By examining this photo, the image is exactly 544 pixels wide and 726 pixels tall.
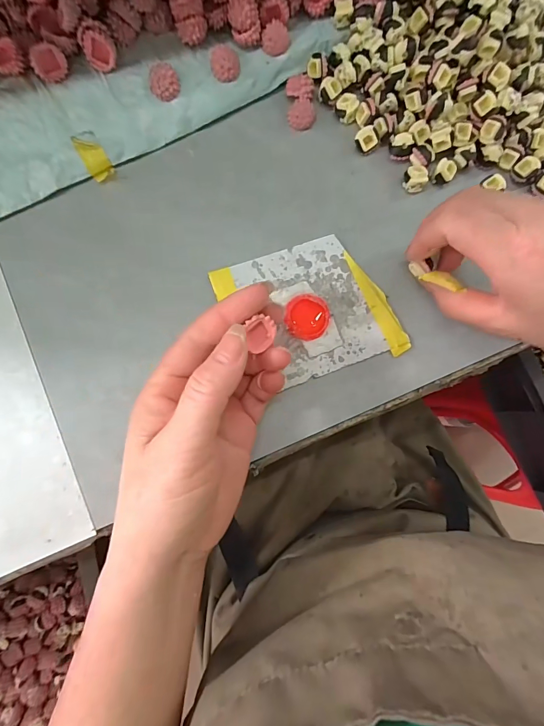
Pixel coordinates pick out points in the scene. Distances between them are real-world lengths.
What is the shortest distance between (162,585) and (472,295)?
0.232 metres

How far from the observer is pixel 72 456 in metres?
0.222

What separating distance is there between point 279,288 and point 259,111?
13.1 cm

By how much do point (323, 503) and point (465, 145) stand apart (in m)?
0.310

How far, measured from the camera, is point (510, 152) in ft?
0.847

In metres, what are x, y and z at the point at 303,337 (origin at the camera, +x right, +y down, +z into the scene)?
(0.021, -0.017, 0.237)

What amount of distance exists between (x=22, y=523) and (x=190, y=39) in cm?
32.3

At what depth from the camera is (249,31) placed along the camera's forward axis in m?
0.237

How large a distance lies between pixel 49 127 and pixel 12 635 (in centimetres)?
52.8

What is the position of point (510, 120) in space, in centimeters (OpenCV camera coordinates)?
(16.9, -17.2, 25.4)

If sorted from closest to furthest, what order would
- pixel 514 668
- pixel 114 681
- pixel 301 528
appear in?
1. pixel 514 668
2. pixel 114 681
3. pixel 301 528

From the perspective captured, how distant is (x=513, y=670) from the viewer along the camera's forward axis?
6.24 inches

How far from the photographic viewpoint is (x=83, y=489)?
0.220 m

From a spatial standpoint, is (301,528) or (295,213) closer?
(295,213)

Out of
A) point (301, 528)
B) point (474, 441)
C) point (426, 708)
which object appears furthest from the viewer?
point (474, 441)

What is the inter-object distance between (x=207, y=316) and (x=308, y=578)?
207 mm

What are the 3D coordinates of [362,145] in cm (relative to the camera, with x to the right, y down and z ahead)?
(6.4, -15.4, 25.4)

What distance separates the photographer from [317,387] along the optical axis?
239 millimetres

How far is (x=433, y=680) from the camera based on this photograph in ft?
0.500

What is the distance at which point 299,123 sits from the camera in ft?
0.835

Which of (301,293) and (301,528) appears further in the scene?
(301,528)

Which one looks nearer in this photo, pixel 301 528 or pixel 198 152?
pixel 198 152

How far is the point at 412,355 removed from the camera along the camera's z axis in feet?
0.810
